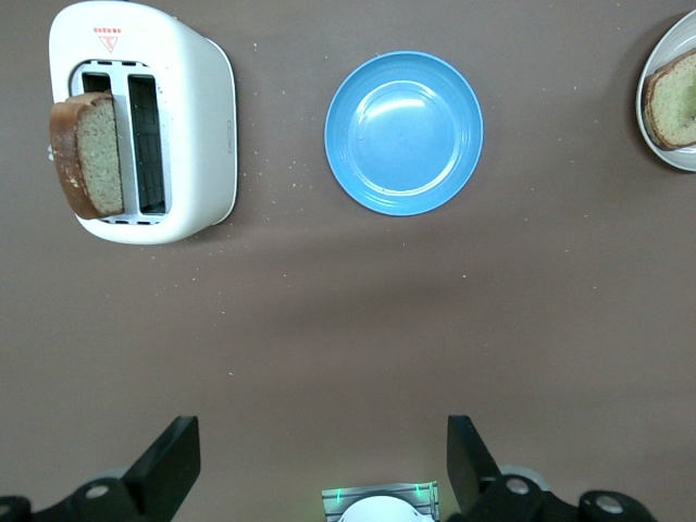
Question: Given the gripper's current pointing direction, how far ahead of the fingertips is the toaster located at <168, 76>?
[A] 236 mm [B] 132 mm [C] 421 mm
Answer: [A]

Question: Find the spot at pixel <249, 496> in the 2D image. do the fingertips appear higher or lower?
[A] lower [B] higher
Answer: [B]

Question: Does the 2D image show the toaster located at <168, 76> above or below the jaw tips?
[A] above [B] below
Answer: [A]

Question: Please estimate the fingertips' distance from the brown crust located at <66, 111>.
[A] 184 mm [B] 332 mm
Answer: [B]

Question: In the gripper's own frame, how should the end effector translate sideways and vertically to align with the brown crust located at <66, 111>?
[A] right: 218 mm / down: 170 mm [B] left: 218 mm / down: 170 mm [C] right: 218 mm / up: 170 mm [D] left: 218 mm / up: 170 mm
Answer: [D]

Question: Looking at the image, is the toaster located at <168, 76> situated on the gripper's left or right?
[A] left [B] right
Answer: [A]

